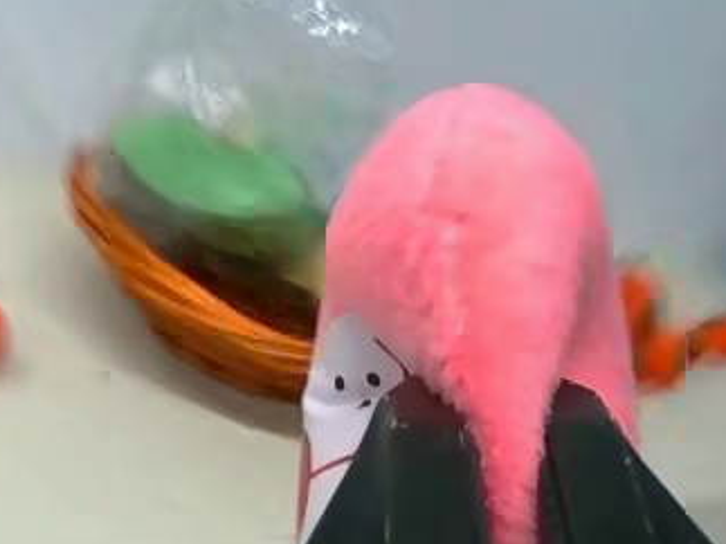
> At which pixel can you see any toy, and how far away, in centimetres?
477,257, 8.5cm
